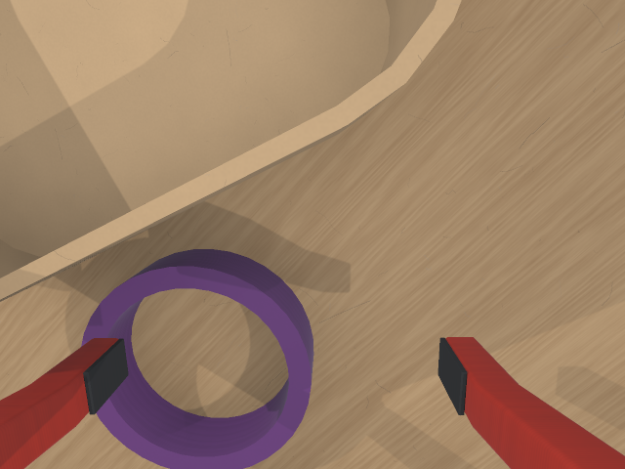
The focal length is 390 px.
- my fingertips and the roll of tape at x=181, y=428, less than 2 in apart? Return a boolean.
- False
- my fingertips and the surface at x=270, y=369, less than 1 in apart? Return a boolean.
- False
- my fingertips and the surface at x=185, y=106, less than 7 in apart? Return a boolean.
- True
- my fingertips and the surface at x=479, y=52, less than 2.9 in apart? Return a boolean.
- False
